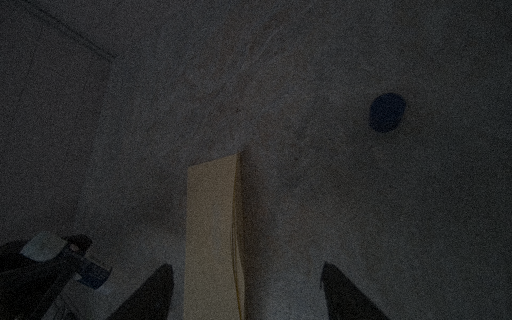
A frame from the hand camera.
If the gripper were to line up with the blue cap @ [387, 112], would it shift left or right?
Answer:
right
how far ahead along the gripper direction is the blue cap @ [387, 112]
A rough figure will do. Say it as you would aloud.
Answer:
ninety-seven millimetres
